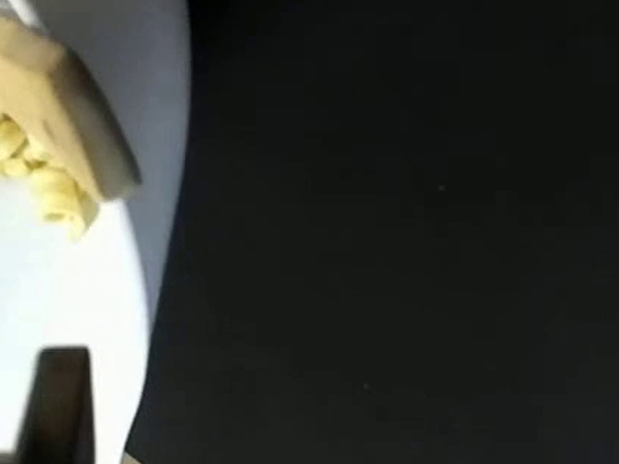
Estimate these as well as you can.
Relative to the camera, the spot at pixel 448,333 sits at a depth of 439 millimeters.
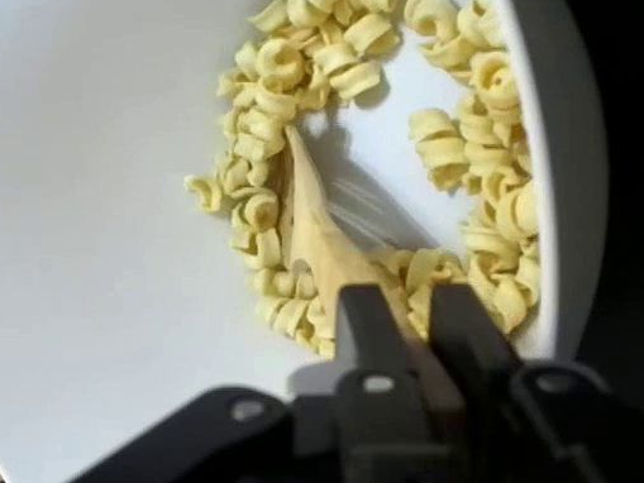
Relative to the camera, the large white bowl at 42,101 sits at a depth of 388 millimeters.
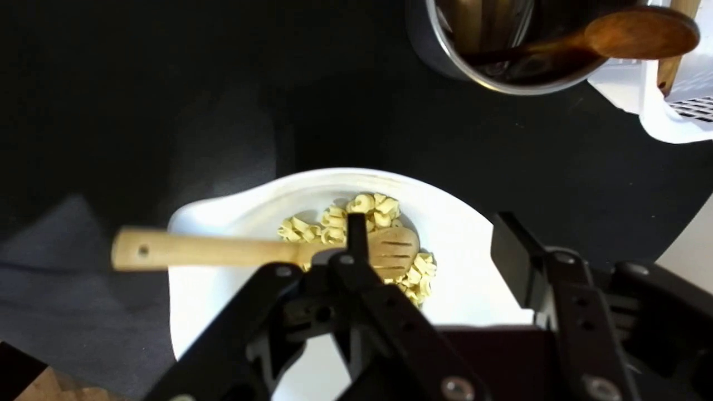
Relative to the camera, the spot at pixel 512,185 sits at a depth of 459 millimeters.
